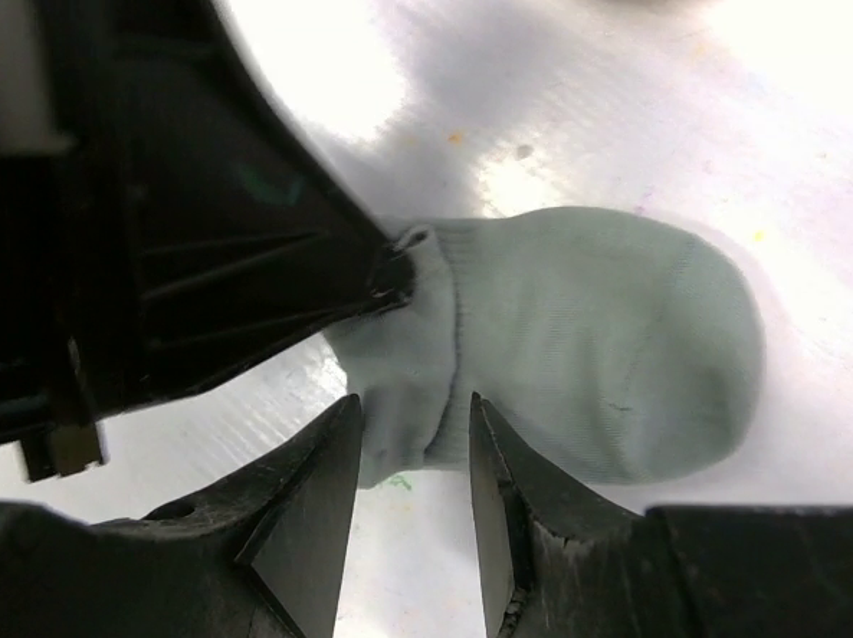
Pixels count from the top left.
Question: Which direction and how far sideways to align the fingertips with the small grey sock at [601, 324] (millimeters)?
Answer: 52 mm to the right

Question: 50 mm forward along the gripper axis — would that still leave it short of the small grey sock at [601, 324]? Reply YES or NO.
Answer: NO

